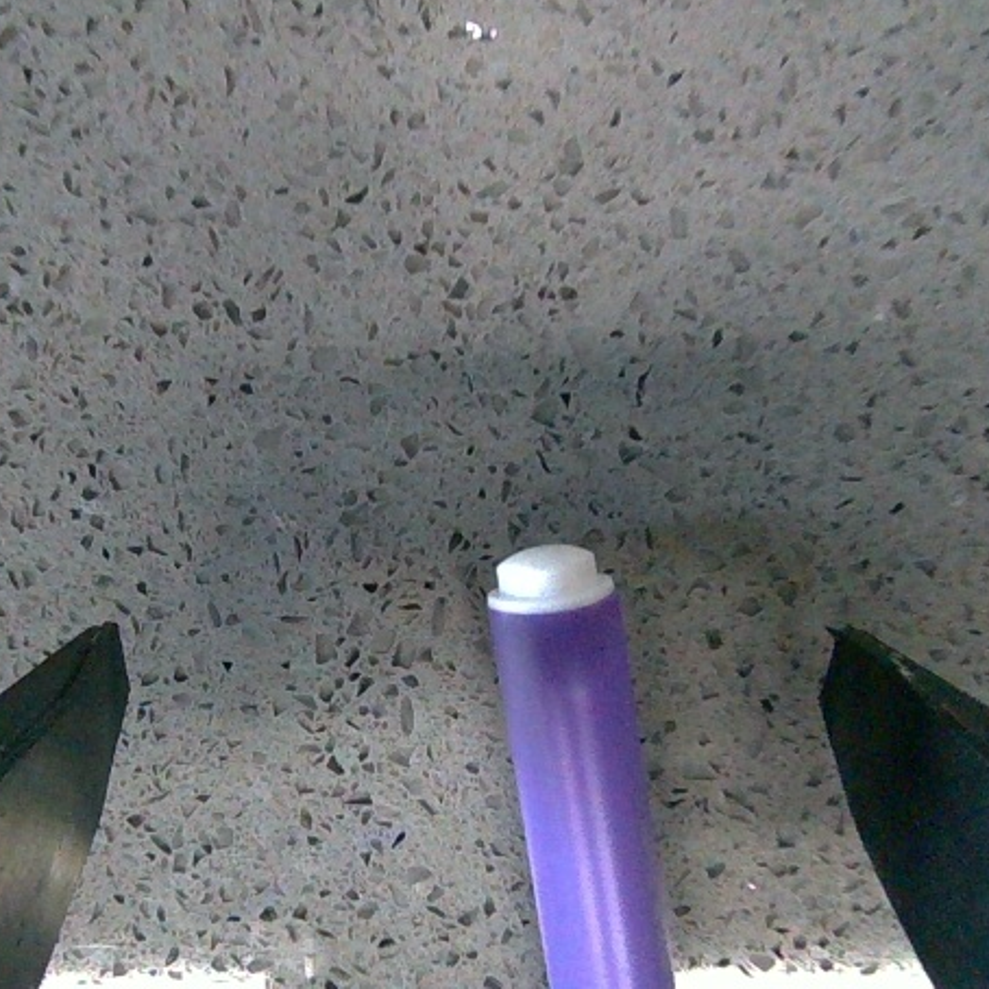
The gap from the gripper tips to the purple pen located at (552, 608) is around 1.2 centimetres.
